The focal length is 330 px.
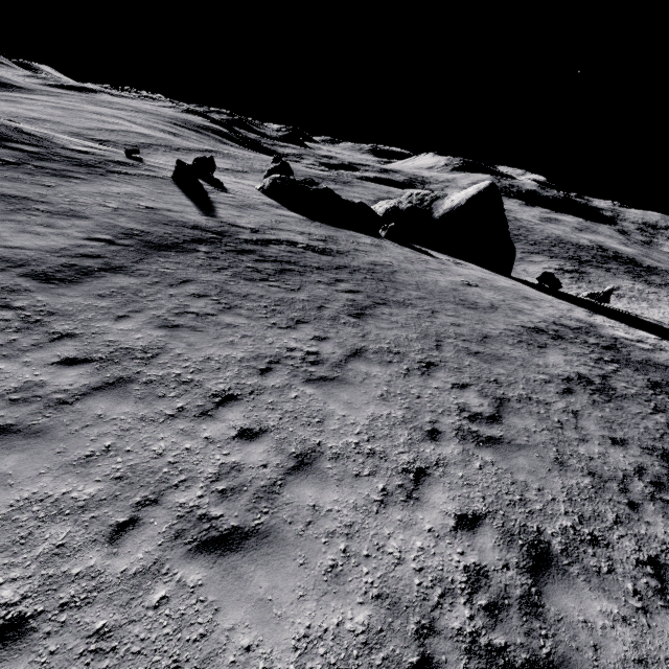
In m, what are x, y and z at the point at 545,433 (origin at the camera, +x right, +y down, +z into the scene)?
(5.19, 2.44, 8.25)

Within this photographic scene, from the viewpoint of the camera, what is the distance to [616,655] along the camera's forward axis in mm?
4426

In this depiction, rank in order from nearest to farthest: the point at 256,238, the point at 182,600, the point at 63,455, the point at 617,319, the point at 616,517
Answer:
1. the point at 182,600
2. the point at 63,455
3. the point at 616,517
4. the point at 256,238
5. the point at 617,319

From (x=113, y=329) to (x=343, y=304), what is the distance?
7.02m

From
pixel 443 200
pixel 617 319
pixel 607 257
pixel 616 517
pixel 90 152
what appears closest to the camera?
pixel 616 517

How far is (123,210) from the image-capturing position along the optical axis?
15.3 meters

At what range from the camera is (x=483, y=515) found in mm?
5855

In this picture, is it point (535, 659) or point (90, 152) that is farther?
point (90, 152)

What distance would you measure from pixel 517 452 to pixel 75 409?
894 cm

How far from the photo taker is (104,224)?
1360 cm

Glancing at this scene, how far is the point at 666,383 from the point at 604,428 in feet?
19.9

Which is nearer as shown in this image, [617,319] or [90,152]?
[617,319]

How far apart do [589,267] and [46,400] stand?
2849 inches

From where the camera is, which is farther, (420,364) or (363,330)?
(363,330)

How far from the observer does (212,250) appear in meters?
13.8

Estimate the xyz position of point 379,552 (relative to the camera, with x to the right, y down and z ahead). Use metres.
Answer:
(0.67, 3.22, 4.94)

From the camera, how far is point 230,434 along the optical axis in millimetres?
6215

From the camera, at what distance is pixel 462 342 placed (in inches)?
455

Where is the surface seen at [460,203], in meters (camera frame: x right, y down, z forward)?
(10.60, -11.04, 28.14)

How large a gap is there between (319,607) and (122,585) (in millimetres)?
2378

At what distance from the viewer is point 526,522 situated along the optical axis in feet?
19.5

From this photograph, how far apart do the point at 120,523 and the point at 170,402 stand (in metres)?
2.38

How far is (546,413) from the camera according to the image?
29.5ft
